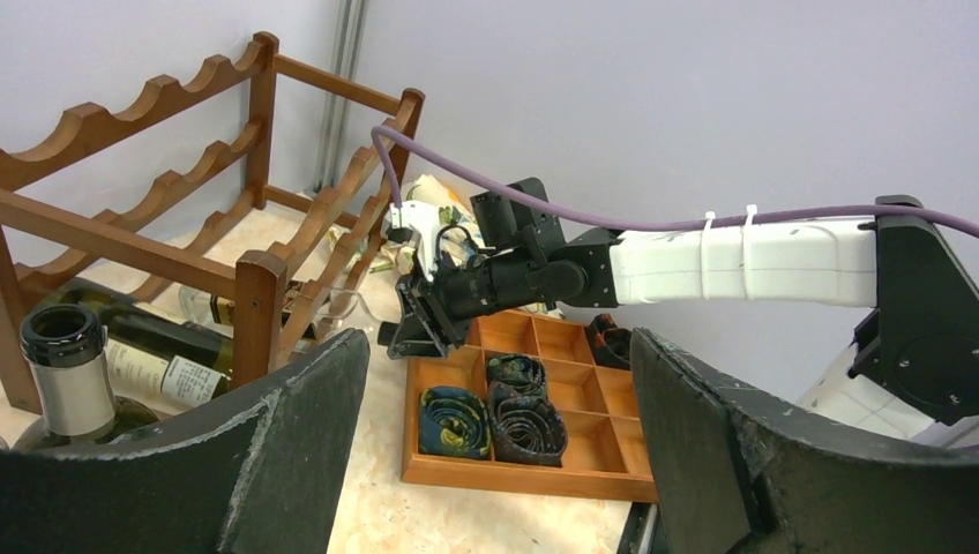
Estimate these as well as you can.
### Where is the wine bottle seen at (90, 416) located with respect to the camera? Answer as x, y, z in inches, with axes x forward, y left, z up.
(10.0, 8.3, -2.8)

